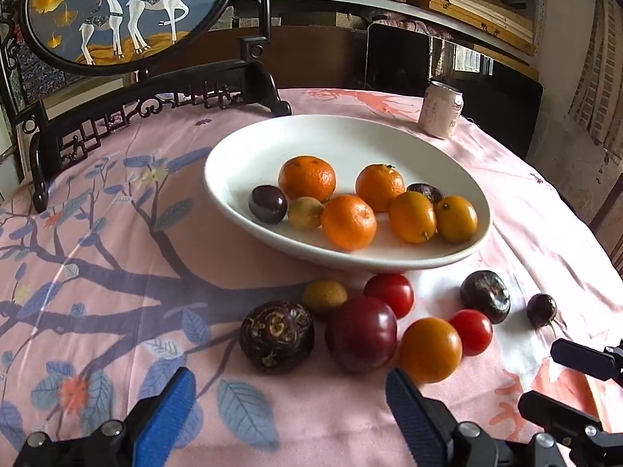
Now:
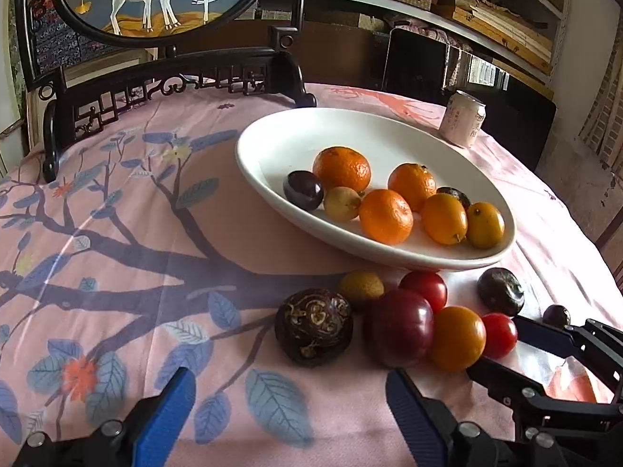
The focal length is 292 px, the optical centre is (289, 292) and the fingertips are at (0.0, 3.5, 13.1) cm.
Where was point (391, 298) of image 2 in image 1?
[350, 306]
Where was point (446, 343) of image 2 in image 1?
[414, 345]
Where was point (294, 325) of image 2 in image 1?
[254, 338]
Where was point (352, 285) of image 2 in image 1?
[313, 295]
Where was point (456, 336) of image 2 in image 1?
[425, 338]
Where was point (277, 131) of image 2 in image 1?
[246, 145]
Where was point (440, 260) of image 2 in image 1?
[403, 262]
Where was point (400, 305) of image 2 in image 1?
[359, 312]
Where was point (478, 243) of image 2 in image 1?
[450, 238]
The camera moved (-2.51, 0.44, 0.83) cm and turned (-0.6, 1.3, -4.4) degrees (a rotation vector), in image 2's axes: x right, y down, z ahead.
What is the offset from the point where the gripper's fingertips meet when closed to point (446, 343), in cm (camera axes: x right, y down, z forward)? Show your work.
Same point in image 1: (414, 345)
Lens distortion: too large to triangulate
Depth: about 13.6 cm
Right of the camera: about 8.3 cm
Down from the camera: about 2.7 cm
From the fingertips = (right, down, depth) - fingertips = (8.3, 2.7, 13.6) - (0.0, 3.5, 13.1) = (8.3, -0.8, 0.5) cm
Would closing now pinch that exact spot? no
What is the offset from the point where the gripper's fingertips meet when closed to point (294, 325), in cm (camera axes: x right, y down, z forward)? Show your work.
Same point in image 1: (254, 338)
Lens distortion: small
Corrected for the turn = (254, 338) rotated by (0.6, -1.3, 4.4) degrees = (244, 332)
Disparity in x = 244 - 294 = -50 px
Pixels from centre = 244 - 289 = -45 px
Depth = (focal length * move right - pixels from centre * move ahead) / disparity = (292 * (-2.51) - (-45) * 0.83) / (-50) = (-732.92 - (-37.35)) / (-50) = -695.57 / (-50) = 13.9 cm
Right of the camera = (x - centre x) * depth / focal length = (294 - 289) * 13.9 / 292 = 0.2 cm
Down from the camera = (y - centre y) * depth / focal length = (325 - 292) * 13.9 / 292 = 1.6 cm
From the fingertips = (right, down, depth) - fingertips = (0.2, 1.6, 13.9) - (0.0, 3.5, 13.1) = (0.2, -1.9, 0.8) cm
Would closing now pinch that exact spot? maybe
